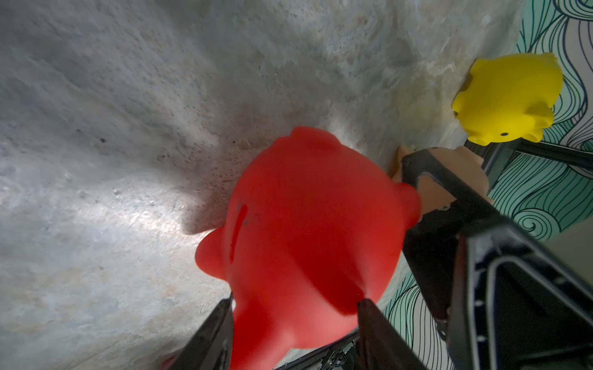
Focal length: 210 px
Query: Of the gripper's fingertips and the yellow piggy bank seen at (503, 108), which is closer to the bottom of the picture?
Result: The gripper's fingertips are nearer the bottom of the picture than the yellow piggy bank seen at (503, 108).
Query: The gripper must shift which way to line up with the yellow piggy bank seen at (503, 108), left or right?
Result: Going by the photo, right.
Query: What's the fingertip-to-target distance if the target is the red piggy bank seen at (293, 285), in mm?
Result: Close to 16 mm.
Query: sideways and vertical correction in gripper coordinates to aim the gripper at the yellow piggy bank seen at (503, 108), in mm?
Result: It's 286 mm right and 52 mm up in the gripper's frame.
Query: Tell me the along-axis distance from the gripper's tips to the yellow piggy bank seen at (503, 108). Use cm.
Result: That'd be 23 cm.
